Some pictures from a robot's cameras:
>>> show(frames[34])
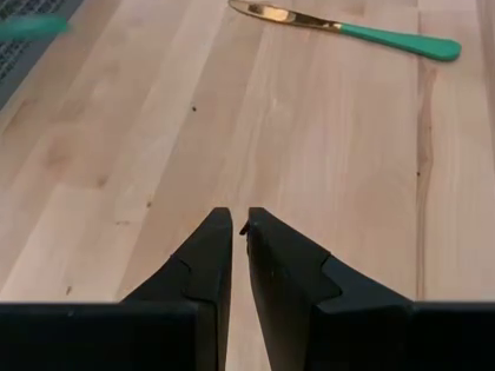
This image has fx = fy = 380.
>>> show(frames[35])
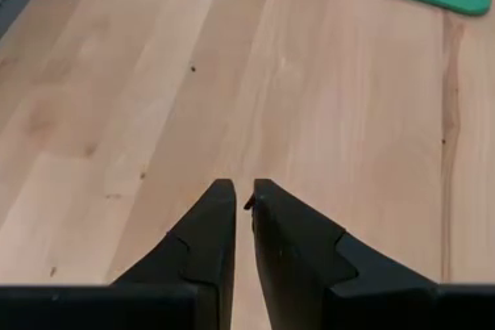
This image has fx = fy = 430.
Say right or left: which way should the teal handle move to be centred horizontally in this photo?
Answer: Left.
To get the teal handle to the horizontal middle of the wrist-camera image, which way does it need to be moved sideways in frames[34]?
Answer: Left.
